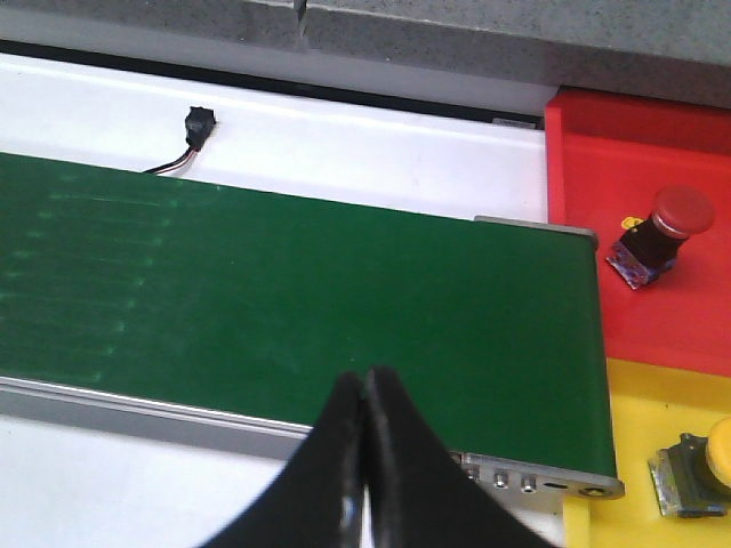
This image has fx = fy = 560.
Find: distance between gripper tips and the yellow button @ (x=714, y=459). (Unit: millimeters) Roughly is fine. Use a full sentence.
The distance from the fingertips to the yellow button @ (x=714, y=459) is 273 mm.
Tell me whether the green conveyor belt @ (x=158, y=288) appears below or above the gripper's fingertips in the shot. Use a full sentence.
In the shot, the green conveyor belt @ (x=158, y=288) is above the gripper's fingertips.
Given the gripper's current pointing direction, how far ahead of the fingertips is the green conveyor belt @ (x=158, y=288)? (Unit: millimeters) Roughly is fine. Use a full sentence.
The green conveyor belt @ (x=158, y=288) lies ahead of the gripper tips, along the gripper axis, by 206 mm.
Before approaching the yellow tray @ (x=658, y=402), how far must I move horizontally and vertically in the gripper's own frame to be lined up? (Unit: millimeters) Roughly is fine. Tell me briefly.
Move the gripper 191 mm right and 144 mm down.
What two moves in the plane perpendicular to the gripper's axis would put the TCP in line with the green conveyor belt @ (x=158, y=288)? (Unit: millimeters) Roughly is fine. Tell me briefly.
The gripper should go 121 mm left and 59 mm down.
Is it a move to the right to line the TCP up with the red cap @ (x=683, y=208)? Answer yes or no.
Yes
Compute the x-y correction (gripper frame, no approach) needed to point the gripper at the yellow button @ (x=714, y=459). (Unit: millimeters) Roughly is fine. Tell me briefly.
Shift 188 mm right and 135 mm down.
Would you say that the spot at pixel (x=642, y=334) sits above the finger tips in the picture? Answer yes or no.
Yes.
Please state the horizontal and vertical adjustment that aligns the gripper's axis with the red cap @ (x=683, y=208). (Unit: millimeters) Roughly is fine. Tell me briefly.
Shift 204 mm right and 23 mm down.
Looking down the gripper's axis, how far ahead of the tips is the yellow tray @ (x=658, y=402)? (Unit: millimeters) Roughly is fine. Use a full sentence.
In the gripper's forward direction, the gap from the tips to the yellow tray @ (x=658, y=402) measures 210 mm.
